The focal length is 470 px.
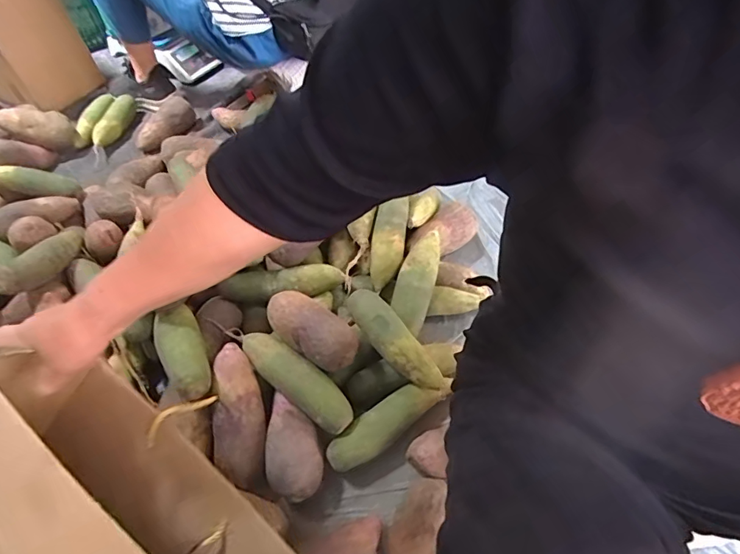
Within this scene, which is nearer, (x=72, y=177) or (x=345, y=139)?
(x=345, y=139)

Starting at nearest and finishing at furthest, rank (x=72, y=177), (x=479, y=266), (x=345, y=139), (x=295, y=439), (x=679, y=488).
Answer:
(x=345, y=139), (x=679, y=488), (x=295, y=439), (x=479, y=266), (x=72, y=177)

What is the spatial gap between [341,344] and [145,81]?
3.403ft

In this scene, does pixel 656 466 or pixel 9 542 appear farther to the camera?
pixel 9 542

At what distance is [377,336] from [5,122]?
1088 millimetres

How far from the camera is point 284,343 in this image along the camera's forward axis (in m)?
0.693

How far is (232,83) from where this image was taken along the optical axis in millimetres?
1346

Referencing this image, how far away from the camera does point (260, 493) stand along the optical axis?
63.7 cm

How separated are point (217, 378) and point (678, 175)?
0.598 m

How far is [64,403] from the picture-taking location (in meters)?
0.507

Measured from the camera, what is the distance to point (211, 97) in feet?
4.347

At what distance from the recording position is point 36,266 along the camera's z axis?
2.307 feet

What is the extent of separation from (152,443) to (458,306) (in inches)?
19.34

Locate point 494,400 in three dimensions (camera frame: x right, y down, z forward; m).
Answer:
(0.093, 0.092, 0.348)

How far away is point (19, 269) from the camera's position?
0.674m

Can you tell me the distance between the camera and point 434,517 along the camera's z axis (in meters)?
0.562

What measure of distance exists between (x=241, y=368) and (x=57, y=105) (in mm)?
1345

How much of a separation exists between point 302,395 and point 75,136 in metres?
0.952

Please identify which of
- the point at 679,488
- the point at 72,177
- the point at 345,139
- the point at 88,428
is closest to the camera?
the point at 345,139

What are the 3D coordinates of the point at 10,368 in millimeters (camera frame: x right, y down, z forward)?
(-356, 90, 461)

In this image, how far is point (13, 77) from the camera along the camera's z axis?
132.4 cm

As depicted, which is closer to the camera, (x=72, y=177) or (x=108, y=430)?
(x=108, y=430)

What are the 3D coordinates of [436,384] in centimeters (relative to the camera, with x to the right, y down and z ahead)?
(9.4, 15.3, 66.4)
